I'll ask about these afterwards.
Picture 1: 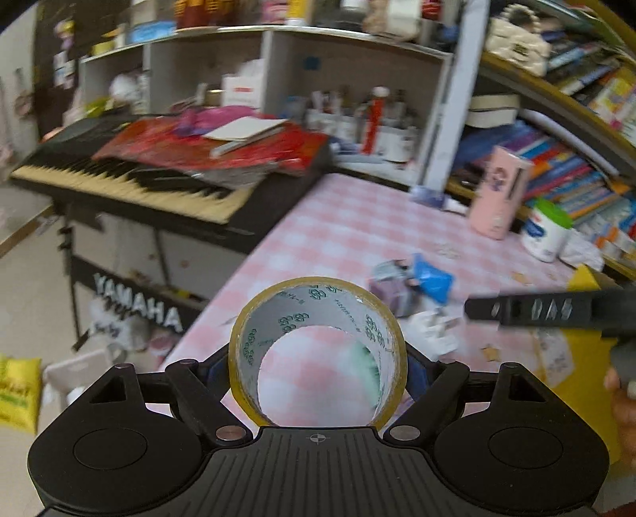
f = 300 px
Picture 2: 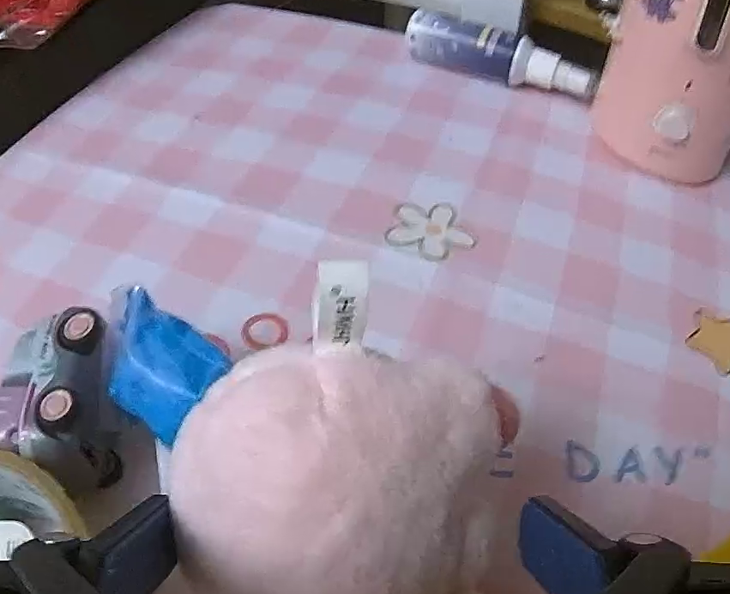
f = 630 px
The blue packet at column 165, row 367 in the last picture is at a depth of 18.3 centimeters.
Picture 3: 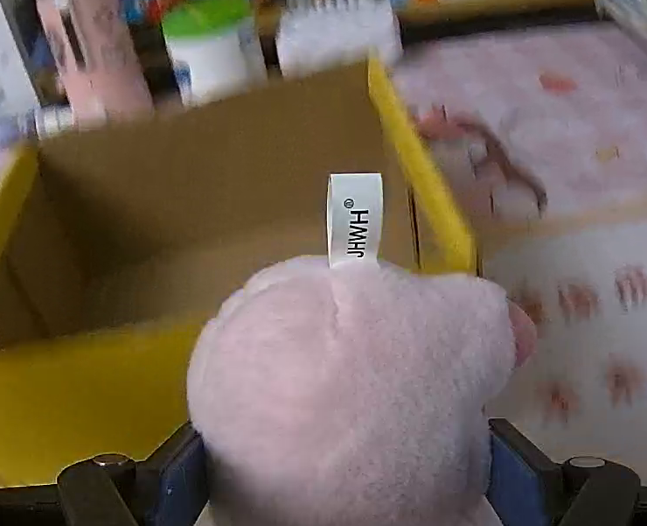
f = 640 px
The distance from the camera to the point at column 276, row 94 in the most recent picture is 40.9 centimeters.
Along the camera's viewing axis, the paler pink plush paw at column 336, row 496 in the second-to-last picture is 10.8 centimeters out.
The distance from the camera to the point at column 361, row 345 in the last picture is 11.6 centimeters.
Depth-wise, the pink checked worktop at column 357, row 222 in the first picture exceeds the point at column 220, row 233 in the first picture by 6.2 centimeters.
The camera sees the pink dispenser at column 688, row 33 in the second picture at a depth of 26.8 centimeters.
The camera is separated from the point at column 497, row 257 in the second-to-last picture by 28.2 centimeters.
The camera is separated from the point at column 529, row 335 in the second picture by 25.4 centimeters.
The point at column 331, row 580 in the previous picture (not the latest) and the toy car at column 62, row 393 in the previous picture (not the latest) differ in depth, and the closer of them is the point at column 331, row 580 in the previous picture (not the latest).
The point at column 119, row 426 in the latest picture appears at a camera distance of 26.9 centimeters.
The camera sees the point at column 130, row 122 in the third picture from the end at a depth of 59.7 centimeters.
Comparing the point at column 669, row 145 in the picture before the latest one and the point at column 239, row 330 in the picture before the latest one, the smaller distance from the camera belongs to the point at column 239, row 330 in the picture before the latest one.
